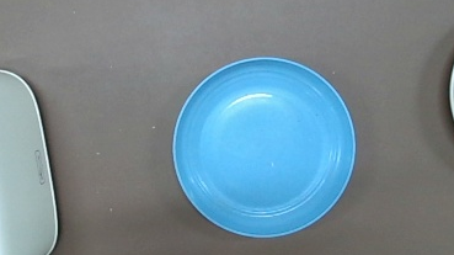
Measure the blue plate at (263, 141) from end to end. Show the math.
Physical size ≈ 19.6 cm
Edges: (174, 147), (354, 147)
Apparent size = 354 − 174 = 180 px
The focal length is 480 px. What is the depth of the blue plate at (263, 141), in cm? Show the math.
Distance from the camera = focal length × physical size / apparent size = 480 × 19.6 / 180 = 52.3 cm
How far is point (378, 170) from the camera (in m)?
0.536
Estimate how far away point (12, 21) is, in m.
0.550
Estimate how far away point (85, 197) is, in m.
0.563
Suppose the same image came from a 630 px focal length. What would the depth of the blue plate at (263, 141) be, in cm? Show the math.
Distance from the camera = focal length × physical size / apparent size = 630 × 19.6 / 180 = 68.6 cm
